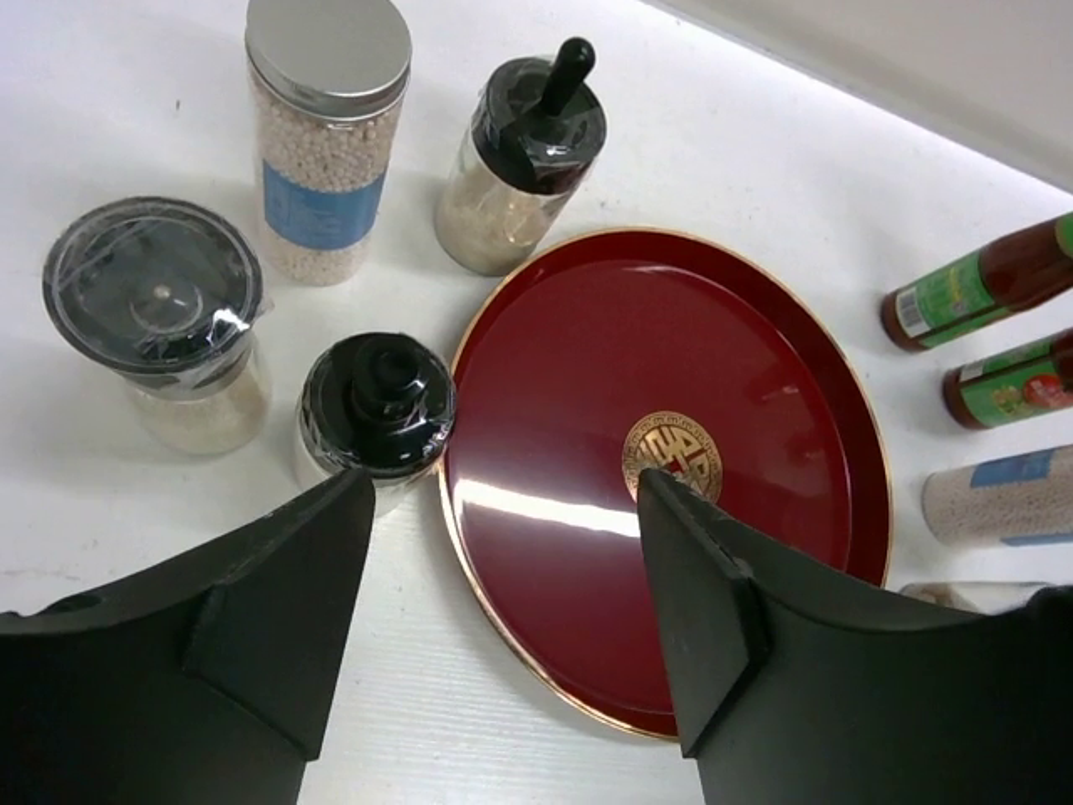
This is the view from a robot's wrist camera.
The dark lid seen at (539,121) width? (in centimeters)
6.3 cm.

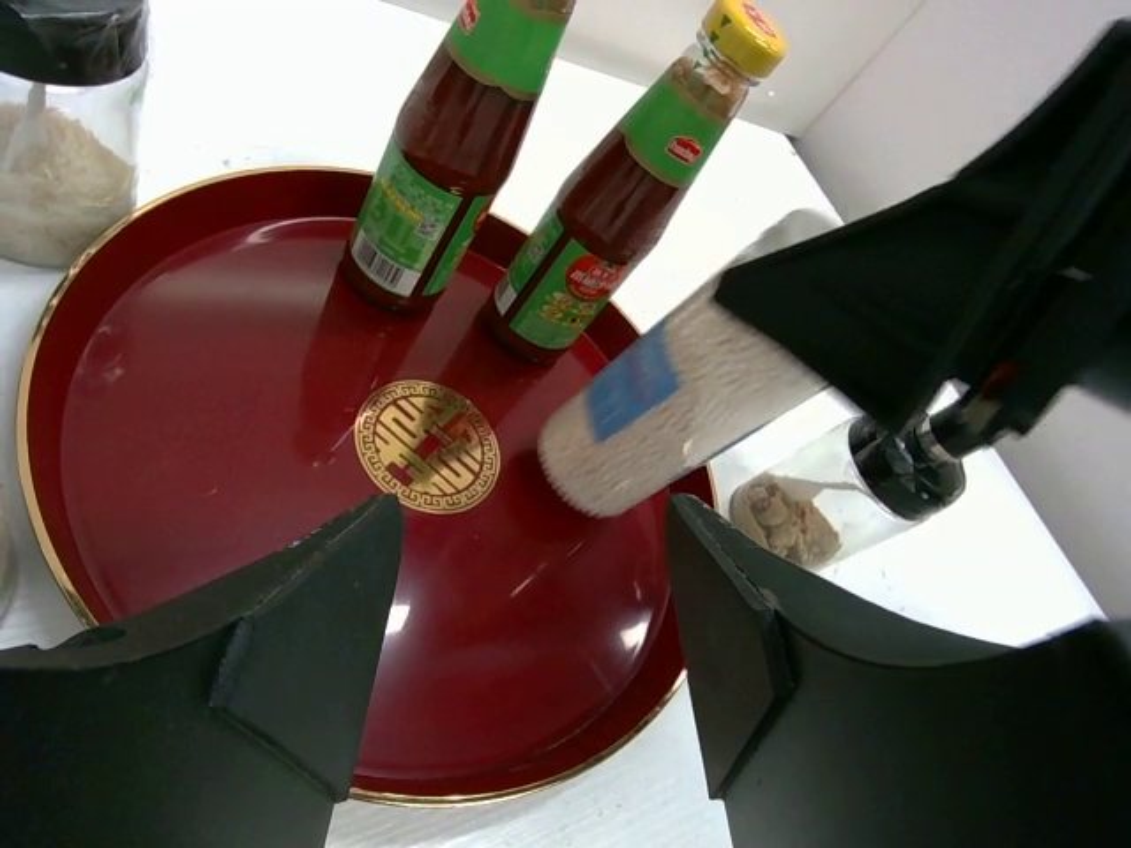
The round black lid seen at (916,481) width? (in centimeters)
3.4 cm.

